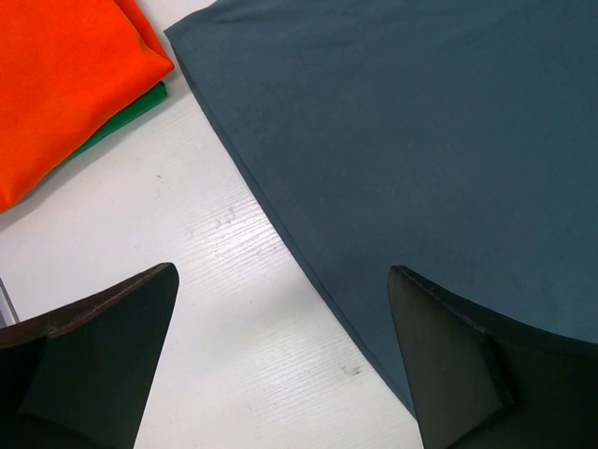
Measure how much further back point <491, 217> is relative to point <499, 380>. 0.268 m
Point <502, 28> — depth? 0.342 m
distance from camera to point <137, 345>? 0.115 m
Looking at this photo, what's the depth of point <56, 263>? 0.367 m
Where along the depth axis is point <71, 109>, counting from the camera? 0.309 m
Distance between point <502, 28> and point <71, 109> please 0.400 m
